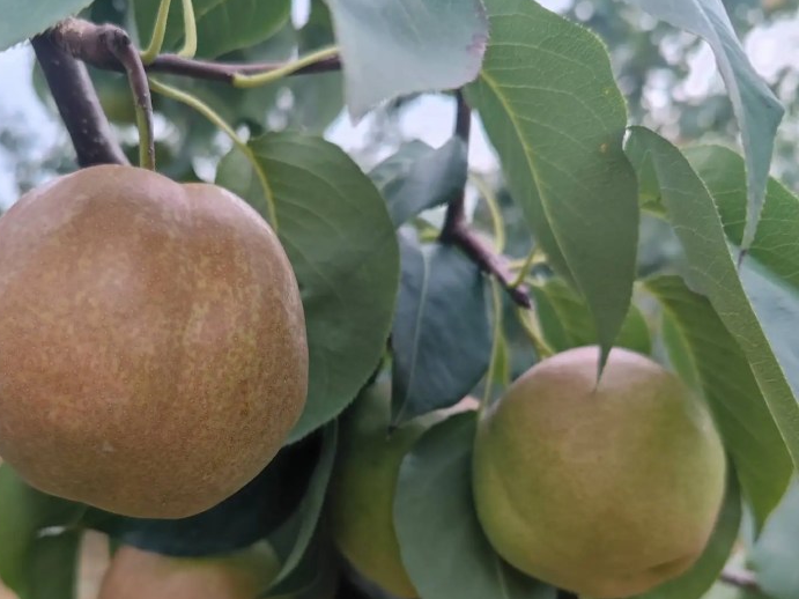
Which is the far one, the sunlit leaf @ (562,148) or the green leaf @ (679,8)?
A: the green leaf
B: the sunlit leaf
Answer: B: the sunlit leaf
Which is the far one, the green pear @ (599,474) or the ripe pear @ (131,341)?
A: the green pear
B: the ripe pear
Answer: A: the green pear
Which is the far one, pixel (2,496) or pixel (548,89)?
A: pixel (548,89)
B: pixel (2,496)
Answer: B: pixel (2,496)
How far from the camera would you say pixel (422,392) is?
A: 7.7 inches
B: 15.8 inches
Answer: B: 15.8 inches
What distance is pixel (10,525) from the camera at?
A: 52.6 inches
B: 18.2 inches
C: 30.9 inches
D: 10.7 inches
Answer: B: 18.2 inches
